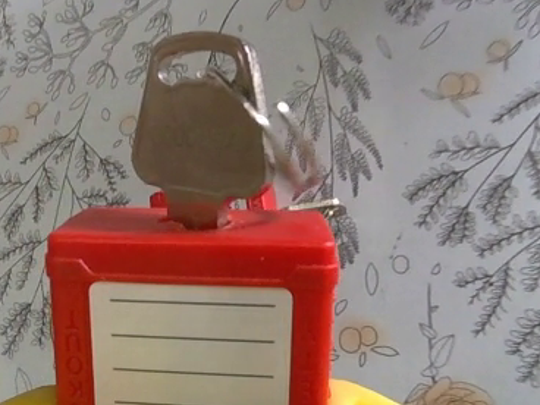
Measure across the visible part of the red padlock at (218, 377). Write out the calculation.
Real size: about 3.6 cm
Endpoints: (57, 375), (325, 379)
Size in pixels = sqrt((325 - 57)^2 + (379 - 375)^2) = 268 px
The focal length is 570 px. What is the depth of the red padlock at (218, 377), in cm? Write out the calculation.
Depth = focal length * real size / size in pixels = 570 * 3.6 / 268 = 7.7 cm
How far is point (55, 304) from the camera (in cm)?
7.6
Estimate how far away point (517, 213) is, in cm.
19.3
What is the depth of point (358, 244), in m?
0.210
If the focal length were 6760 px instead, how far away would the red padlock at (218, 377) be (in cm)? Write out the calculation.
Depth = focal length * real size / size in pixels = 6760 * 3.6 / 268 = 90.8 cm
